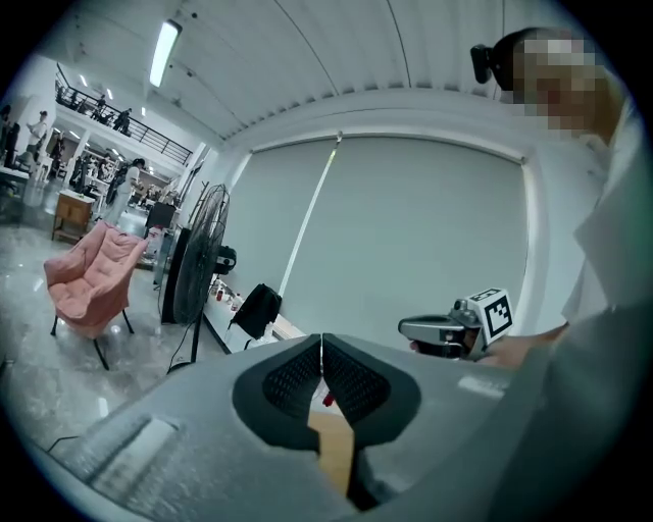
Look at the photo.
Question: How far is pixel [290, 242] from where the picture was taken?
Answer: 151 cm

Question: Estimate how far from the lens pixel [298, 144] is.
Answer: 181 cm

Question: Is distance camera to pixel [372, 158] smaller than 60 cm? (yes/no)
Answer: no

